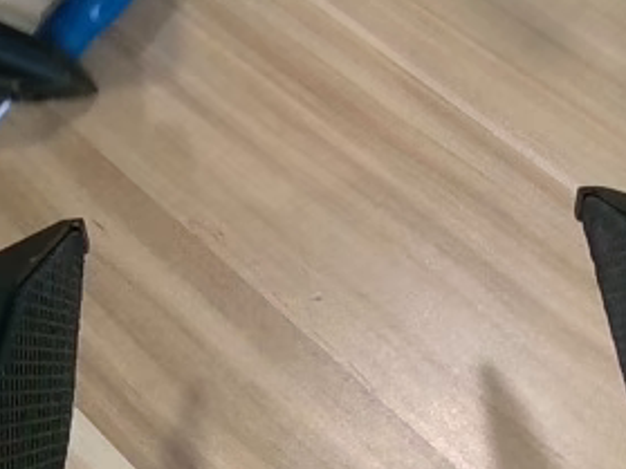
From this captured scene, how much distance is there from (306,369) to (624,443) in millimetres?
96

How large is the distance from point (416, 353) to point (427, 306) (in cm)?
1.5

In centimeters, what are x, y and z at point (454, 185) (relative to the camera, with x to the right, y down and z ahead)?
(4.6, -1.6, 29.1)

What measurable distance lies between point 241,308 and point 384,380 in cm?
5.1

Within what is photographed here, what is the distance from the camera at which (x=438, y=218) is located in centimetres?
28.8

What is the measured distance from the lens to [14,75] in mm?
273

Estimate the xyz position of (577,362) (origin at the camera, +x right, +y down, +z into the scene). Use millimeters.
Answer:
(80, 38, 271)

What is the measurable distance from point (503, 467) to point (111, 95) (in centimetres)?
17.9

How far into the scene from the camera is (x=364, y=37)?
12.13 inches

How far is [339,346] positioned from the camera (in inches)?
10.97

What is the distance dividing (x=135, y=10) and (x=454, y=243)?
0.143 m

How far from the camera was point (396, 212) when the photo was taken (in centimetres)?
28.9

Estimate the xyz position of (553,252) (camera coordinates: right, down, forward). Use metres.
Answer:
(0.076, 0.005, 0.281)

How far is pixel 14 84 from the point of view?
0.908ft

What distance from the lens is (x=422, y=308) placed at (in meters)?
0.280

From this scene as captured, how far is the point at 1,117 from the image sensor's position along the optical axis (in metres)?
0.309

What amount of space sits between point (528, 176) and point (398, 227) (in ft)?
0.150

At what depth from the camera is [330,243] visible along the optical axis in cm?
28.8
